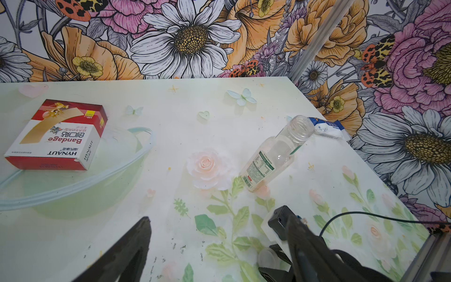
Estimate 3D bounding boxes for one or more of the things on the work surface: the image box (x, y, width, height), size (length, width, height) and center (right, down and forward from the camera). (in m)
- clear plastic bottle: [240, 115, 74, 77], [0.052, 0.052, 0.201], [0.087, 0.042, 0.322] m

